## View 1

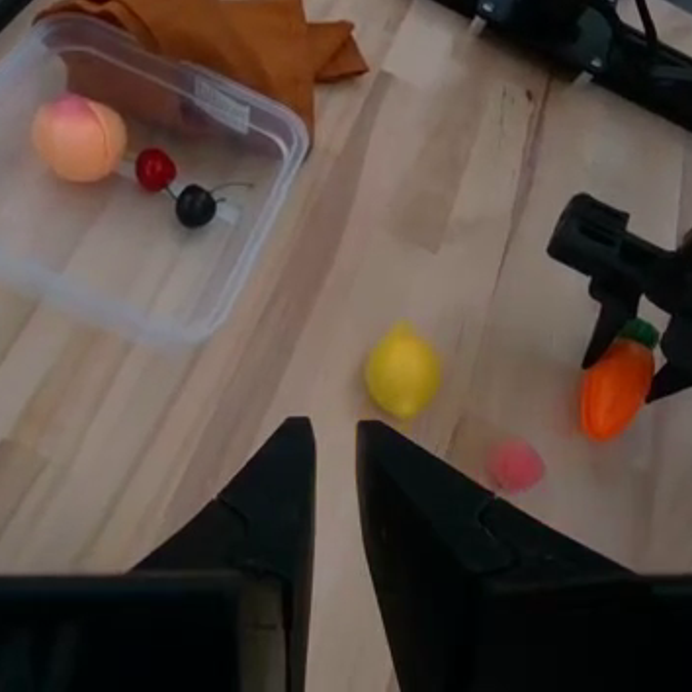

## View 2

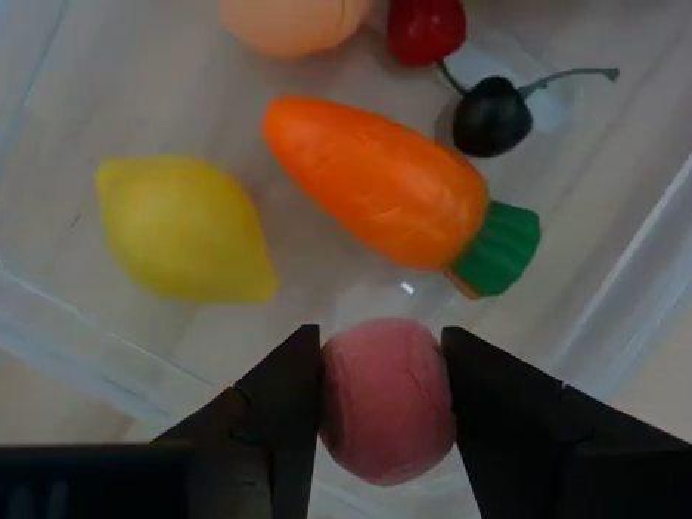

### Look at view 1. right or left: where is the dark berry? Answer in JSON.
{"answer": "left"}

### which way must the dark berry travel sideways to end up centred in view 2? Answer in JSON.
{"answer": "left"}

